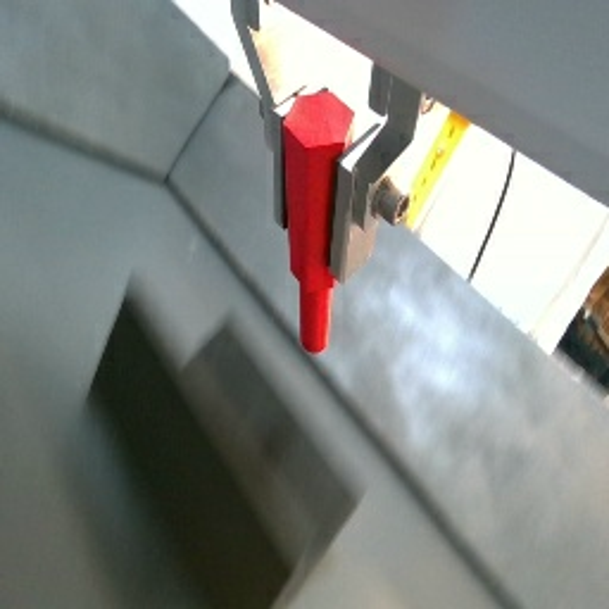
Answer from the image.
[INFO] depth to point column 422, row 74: 7.1 cm
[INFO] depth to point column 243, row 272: 43.7 cm
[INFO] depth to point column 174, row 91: 50.8 cm
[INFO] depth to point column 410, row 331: 40.0 cm
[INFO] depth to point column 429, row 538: 29.3 cm
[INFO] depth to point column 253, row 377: 22.9 cm
